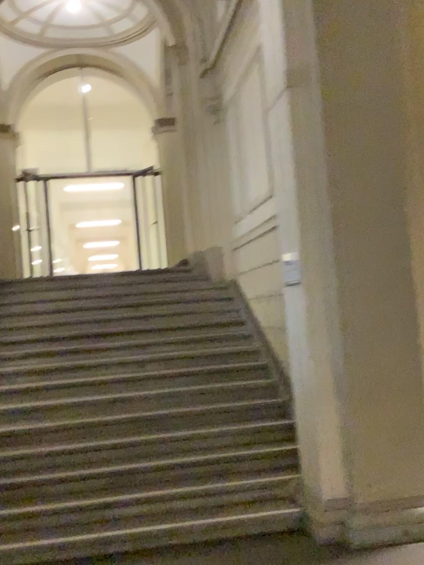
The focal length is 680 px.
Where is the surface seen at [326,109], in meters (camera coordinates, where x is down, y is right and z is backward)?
(-1.19, 0.78, -4.61)

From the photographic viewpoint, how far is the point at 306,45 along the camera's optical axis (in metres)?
4.68

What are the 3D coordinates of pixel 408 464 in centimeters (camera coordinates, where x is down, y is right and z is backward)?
(122, 132, -455)

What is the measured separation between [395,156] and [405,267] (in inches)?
30.3

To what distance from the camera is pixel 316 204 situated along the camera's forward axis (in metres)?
4.59

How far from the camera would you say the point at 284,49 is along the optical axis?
479 cm

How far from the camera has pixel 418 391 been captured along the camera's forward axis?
15.1ft

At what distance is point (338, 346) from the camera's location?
451 centimetres

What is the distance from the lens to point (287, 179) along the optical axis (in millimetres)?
4695

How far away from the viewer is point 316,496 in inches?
182

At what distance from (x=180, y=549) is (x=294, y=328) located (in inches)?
66.2

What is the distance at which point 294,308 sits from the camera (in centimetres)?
478

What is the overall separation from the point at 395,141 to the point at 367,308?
1189 mm

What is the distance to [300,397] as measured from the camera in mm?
4794

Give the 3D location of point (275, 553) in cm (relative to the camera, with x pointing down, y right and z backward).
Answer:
(173, 40, -435)

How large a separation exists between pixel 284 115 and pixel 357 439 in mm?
2261
